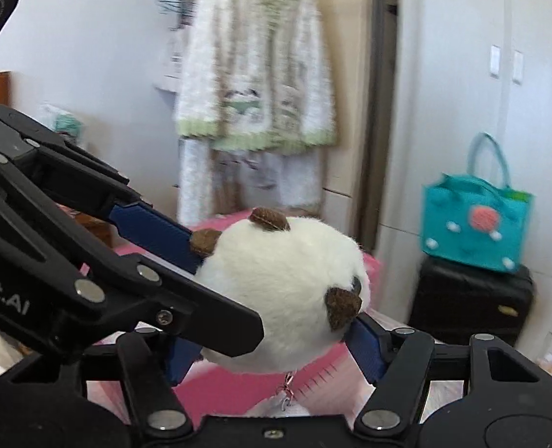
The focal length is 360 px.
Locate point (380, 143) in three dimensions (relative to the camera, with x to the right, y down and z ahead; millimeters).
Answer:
(401, -310, 1329)

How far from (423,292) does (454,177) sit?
0.338m

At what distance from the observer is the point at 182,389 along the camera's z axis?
21.9 cm

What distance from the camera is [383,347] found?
10.2 cm

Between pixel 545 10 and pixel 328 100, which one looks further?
pixel 328 100

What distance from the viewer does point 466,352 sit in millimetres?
82

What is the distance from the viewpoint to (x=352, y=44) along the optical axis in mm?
1207

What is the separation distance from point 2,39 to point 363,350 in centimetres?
154.3

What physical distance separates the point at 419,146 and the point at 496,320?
22.72 inches

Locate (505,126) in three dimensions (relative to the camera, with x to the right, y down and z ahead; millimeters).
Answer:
(669, -290, 879)

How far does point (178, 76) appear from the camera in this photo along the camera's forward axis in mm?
1405

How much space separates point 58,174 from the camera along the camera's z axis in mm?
139

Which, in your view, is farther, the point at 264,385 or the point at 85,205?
the point at 264,385

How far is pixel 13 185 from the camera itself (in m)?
0.078

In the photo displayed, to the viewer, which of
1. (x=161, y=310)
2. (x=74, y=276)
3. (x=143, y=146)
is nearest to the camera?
(x=74, y=276)

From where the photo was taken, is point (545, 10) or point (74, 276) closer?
point (74, 276)

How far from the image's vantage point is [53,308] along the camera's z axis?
0.210 ft

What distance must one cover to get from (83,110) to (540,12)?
167.2 centimetres

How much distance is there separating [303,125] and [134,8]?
916 millimetres

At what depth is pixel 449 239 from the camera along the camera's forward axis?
906mm

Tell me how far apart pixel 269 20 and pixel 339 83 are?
14.86 inches

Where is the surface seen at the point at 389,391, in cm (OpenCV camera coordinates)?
(2.3, 3.4, 6.6)

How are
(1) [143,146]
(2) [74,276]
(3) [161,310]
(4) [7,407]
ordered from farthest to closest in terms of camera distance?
(1) [143,146] → (3) [161,310] → (2) [74,276] → (4) [7,407]
